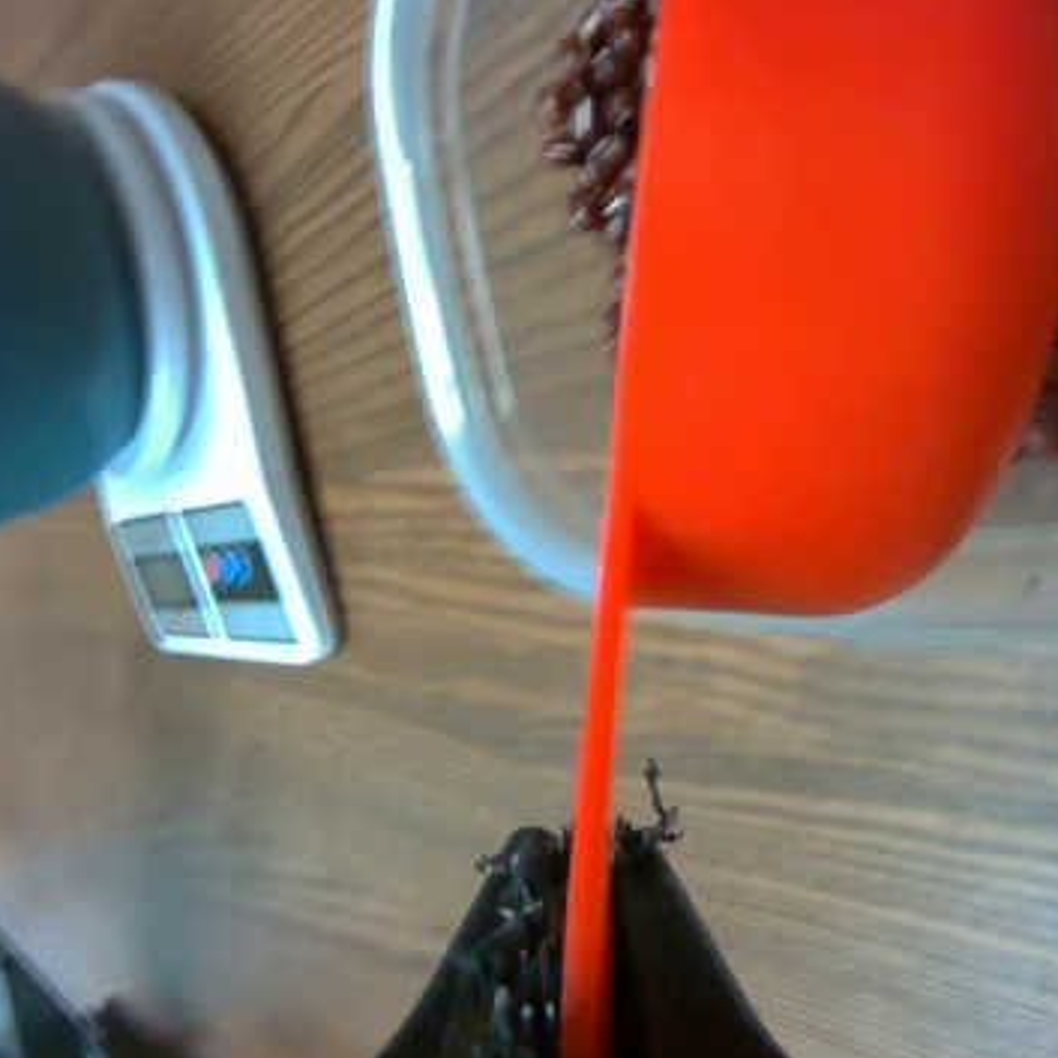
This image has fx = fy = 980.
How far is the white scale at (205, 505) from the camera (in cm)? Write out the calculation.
True span: about 21.2 cm
Edges: (107, 81), (239, 656)
Span in the image = sqrt((239 - 107)^2 + (656 - 81)^2) = 590 px
Distance = focal length * true span / span in the image = 980 * 21.2 / 590 = 35.2 cm
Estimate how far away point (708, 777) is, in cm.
23.7
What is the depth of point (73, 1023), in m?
0.822
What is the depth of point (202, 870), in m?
0.510
